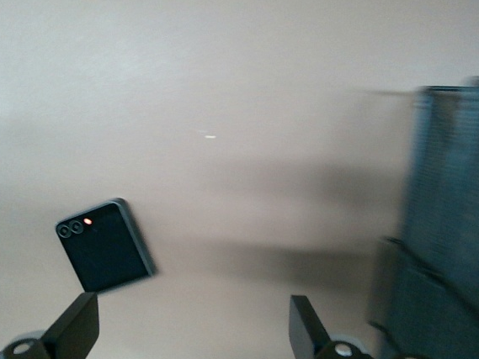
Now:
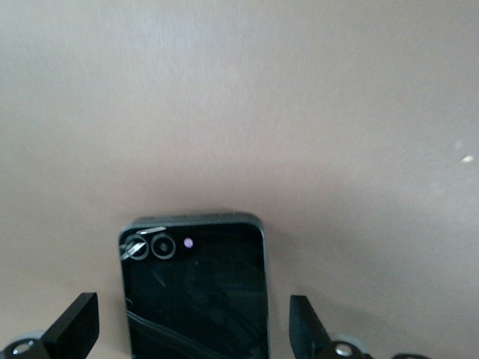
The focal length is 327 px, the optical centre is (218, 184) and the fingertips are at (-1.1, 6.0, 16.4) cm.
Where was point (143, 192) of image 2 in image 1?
[59, 201]
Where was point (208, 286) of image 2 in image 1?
[103, 240]
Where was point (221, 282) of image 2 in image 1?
[110, 236]
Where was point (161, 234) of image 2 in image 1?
[72, 220]
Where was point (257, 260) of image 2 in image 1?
[121, 219]
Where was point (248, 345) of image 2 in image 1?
[134, 262]
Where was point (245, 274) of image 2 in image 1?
[119, 229]
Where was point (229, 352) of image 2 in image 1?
[129, 269]
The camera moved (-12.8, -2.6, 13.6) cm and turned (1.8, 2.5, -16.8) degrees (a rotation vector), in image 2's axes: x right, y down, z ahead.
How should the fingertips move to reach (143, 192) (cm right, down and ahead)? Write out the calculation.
Match in image 1: (59, 201)
Lens distortion: small
Without the rotation = (59, 201) rotated by (-1.8, -2.5, 16.8) degrees = (42, 162)
Parallax in x = 42 - 143 = -101 px
Pixels from centre = 42 - 218 = -176 px
Depth = (focal length * move right - pixels from centre * move ahead) / parallax = (327 * (-12.8) - (-176) * 13.6) / (-101) = (-4185.6 - (-2393.6)) / (-101) = -1792 / (-101) = 17.7 cm
Right of the camera = (x - centre x) * depth / focal length = (143 - 218) * 17.7 / 327 = -4.1 cm
Down from the camera = (y - centre y) * depth / focal length = (192 - 184) * 17.7 / 327 = 0.4 cm
Offset = (right, down, depth) - fingertips = (-4.1, 0.4, 17.7) - (-1.1, 6.0, 16.4) = (-3.0, -5.6, 1.3) cm
If I closed now, would that point be between the fingertips? no
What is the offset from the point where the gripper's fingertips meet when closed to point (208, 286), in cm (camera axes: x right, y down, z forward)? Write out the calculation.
Match in image 1: (103, 240)
Lens distortion: small
Without the rotation = (103, 240) rotated by (-1.8, -2.5, 16.8) degrees = (73, 213)
Parallax in x = 73 - 208 = -135 px
Pixels from centre = 73 - 218 = -145 px
Depth = (focal length * move right - pixels from centre * move ahead) / parallax = (327 * (-12.8) - (-145) * 13.6) / (-135) = (-4185.6 - (-1972)) / (-135) = -2213.6 / (-135) = 16.4 cm
Right of the camera = (x - centre x) * depth / focal length = (208 - 218) * 16.4 / 327 = -0.5 cm
Down from the camera = (y - centre y) * depth / focal length = (286 - 184) * 16.4 / 327 = 5.1 cm
Offset = (right, down, depth) - fingertips = (-0.5, 5.1, 16.4) - (-1.1, 6.0, 16.4) = (0.6, -0.9, 0.0) cm
If I closed now, would that point be between the fingertips? yes
